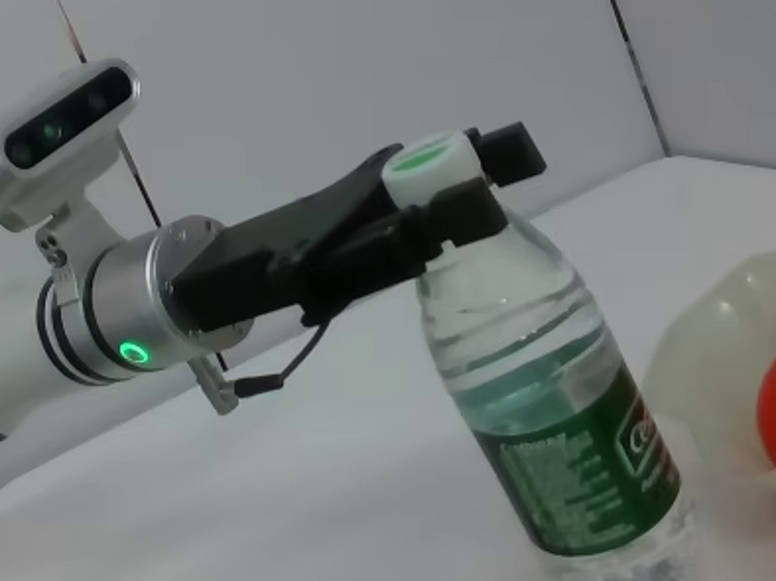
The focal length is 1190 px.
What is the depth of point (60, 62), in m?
0.868
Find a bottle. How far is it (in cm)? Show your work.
Location: (524, 349)
Endpoints: (487, 455), (631, 378)
Apparent size = sqrt((631 - 487)**2 + (455 - 378)**2) = 163 px
Real size ~ 6.0 cm
Distance from the camera = focal length * real size / apparent size = 1190 * 6.0 / 163 = 43.8 cm
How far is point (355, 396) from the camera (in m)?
0.765
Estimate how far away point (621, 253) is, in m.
0.817
